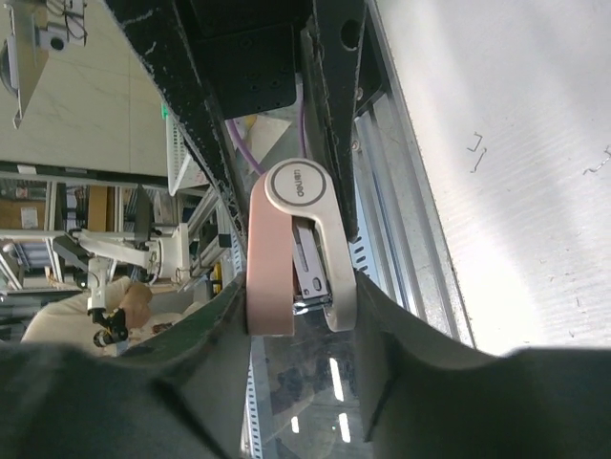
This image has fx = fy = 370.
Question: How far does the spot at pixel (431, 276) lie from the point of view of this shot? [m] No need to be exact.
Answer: 0.33m.

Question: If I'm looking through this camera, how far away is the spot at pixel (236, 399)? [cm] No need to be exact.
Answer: 10cm.

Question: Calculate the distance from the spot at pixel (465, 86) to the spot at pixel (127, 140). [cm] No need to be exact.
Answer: 267cm.

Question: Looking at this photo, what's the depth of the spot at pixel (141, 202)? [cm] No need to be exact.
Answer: 222cm.

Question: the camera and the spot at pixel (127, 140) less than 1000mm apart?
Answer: No.

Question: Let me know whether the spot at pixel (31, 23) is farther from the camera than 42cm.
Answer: Yes.

